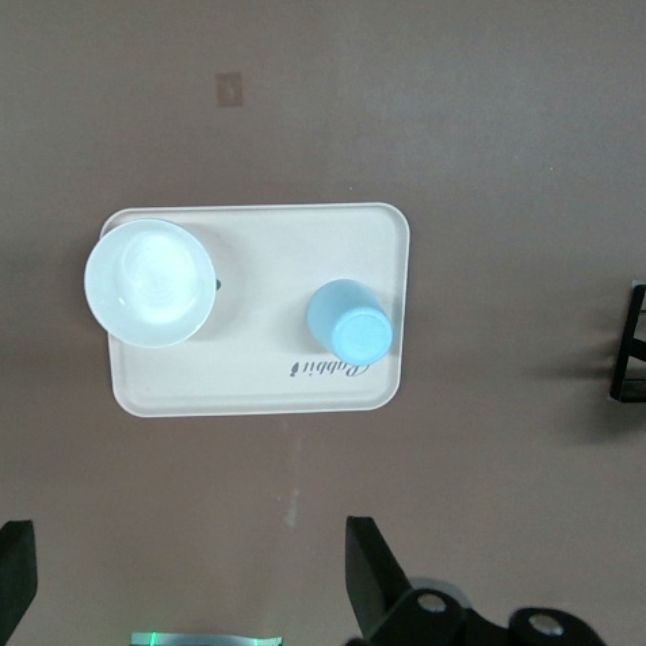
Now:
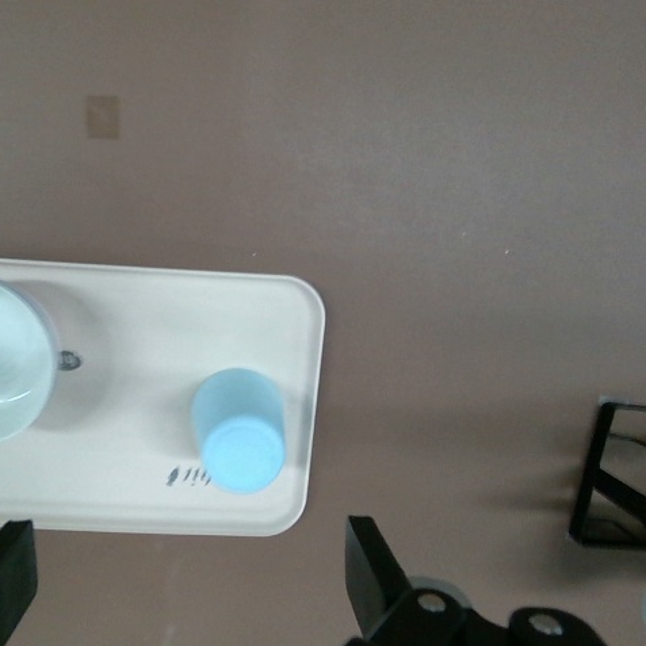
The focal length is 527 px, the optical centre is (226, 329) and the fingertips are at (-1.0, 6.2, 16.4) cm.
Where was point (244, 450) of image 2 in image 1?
[363, 331]
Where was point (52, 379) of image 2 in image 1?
[210, 293]
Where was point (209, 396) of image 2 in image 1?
[322, 301]
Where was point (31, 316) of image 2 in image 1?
[187, 248]
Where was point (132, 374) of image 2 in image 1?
[260, 291]
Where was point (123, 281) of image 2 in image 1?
[251, 217]
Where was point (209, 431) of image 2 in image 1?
[333, 322]
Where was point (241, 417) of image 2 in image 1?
[358, 308]
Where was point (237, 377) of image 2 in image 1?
[342, 285]
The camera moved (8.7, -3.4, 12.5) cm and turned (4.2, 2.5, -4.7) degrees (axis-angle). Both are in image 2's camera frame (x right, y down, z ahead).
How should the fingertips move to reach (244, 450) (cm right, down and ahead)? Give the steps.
In image 1: (363, 331)
Lens distortion: small
With the camera's turn undone = (363, 331) rotated by (-4.2, -2.5, 4.7) degrees = (337, 380)
Disparity in x = 337 − 244 = 93 px
Pixels from centre = 337 − 226 = 111 px
Depth = (focal length × move right − pixels from centre × move ahead) / disparity = (527 × 8.7 − 111 × 12.5) / 93 = (4584.9 − 1387.5) / 93 = 3197.4 / 93 = 34.4 cm
Right of the camera = (x − centre x) × depth / focal length = (244 − 226) × 34.4 / 527 = 1.2 cm
Down from the camera = (y − centre y) × depth / focal length = (450 − 329) × 34.4 / 527 = 7.9 cm
Offset = (right, down, depth) − fingertips = (1.2, 7.9, 34.4) − (-1.0, 6.2, 16.4) = (2.2, 1.7, 18.0) cm
If I closed now, would that point be between the fingertips? no
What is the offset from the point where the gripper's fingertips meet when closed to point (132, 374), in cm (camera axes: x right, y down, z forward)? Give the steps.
In image 1: (260, 291)
Lens distortion: small
With the camera's turn undone = (260, 291) rotated by (-4.2, -2.5, 4.7) degrees = (238, 332)
Disparity in x = 238 − 132 = 106 px
Pixels from centre = 238 − 226 = 12 px
Depth = (focal length × move right − pixels from centre × move ahead) / disparity = (527 × 8.7 − 12 × 12.5) / 106 = (4584.9 − 150) / 106 = 4434.9 / 106 = 41.8 cm
Right of the camera = (x − centre x) × depth / focal length = (132 − 226) × 41.8 / 527 = -7.5 cm
Down from the camera = (y − centre y) × depth / focal length = (374 − 329) × 41.8 / 527 = 3.6 cm
Offset = (right, down, depth) − fingertips = (-7.5, 3.6, 41.8) − (-1.0, 6.2, 16.4) = (-6.5, -2.6, 25.4) cm
If I closed now, would that point be between the fingertips? no
